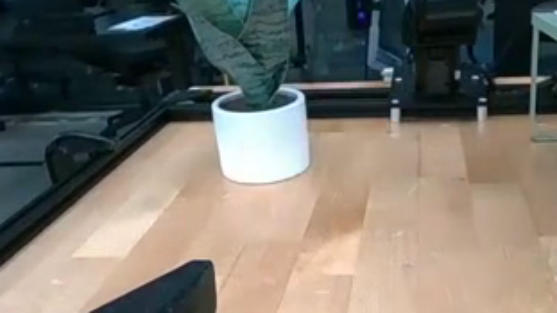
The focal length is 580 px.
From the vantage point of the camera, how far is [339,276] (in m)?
0.424

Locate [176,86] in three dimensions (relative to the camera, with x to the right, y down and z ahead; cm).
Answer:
(-45.0, -30.9, 267.7)

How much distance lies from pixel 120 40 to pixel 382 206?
1758 millimetres

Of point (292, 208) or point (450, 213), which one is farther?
point (292, 208)

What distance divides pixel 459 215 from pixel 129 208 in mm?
308

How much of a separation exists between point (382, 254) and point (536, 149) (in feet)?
0.891

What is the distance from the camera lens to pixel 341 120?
29.69 inches

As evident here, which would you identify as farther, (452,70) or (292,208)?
(452,70)

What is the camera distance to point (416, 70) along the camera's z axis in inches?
28.94

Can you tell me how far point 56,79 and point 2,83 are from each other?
33.4cm

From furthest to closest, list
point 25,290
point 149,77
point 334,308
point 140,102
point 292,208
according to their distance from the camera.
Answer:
1. point 140,102
2. point 149,77
3. point 292,208
4. point 25,290
5. point 334,308

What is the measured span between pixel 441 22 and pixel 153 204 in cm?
38.2

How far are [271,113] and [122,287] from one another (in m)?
0.217

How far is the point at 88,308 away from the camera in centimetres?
42.0

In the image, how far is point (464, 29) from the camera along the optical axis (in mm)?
677

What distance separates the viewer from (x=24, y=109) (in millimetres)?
3744

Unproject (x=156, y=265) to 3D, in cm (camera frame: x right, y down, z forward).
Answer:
(-9.5, 8.7, 46.6)

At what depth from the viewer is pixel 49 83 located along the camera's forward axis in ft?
12.051

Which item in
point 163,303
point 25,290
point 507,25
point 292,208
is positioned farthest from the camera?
point 507,25

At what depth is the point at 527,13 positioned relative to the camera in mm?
1067

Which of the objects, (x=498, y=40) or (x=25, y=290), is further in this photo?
(x=498, y=40)

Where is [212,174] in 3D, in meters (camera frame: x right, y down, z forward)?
(-0.069, 0.020, 0.631)

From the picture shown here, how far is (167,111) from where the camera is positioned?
82.2cm
